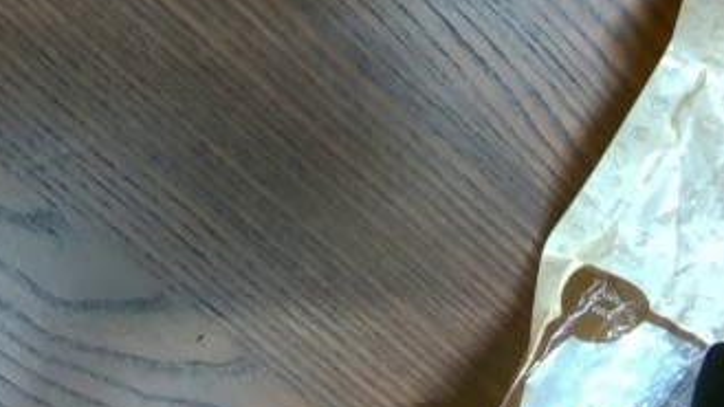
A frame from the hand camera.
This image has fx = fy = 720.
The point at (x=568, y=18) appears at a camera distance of 18.5 cm.
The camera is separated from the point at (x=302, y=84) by 18.4 cm.
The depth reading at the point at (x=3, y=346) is 20.0 cm.
